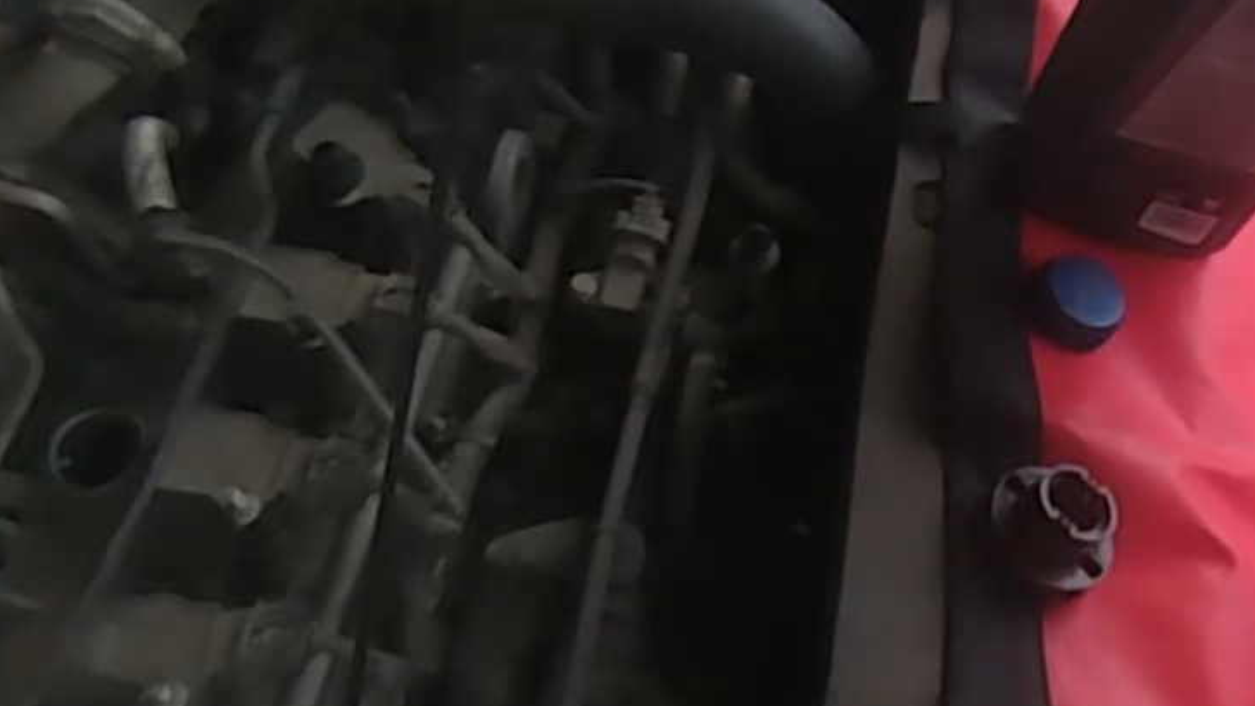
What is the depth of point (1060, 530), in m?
0.477
